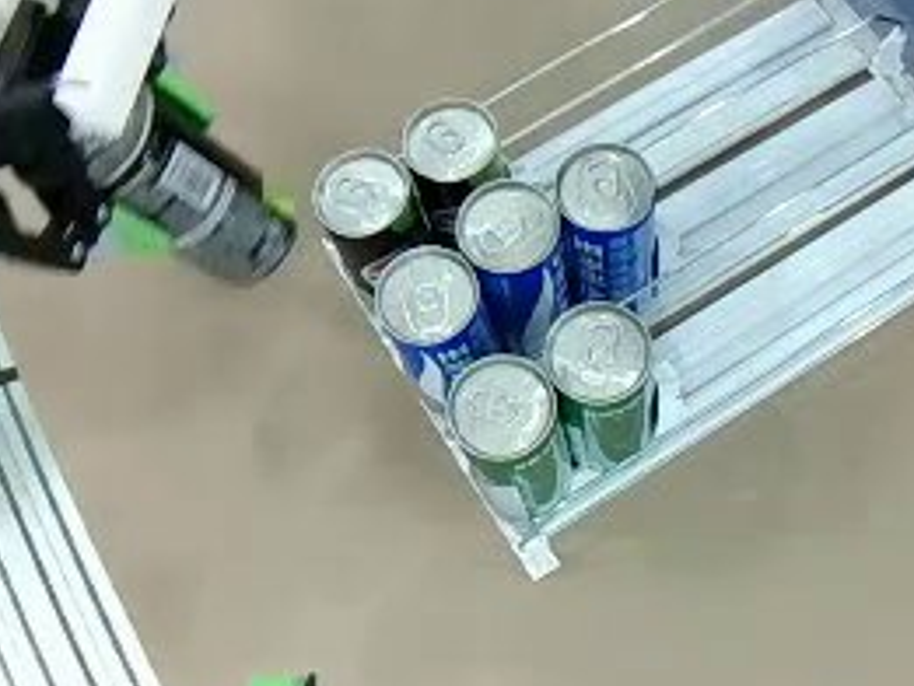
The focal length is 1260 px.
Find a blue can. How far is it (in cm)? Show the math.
Position in the image: (428, 295)
Edges: (397, 343), (478, 302)
Apparent size = √((478 − 397)² + (343 − 302)²) = 91 px
Physical size ≈ 4.4 cm
Distance = focal length × physical size / apparent size = 1260 × 4.4 / 91 = 60.9 cm
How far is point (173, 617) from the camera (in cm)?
69.8
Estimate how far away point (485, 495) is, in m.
0.705
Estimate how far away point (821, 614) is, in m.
0.691
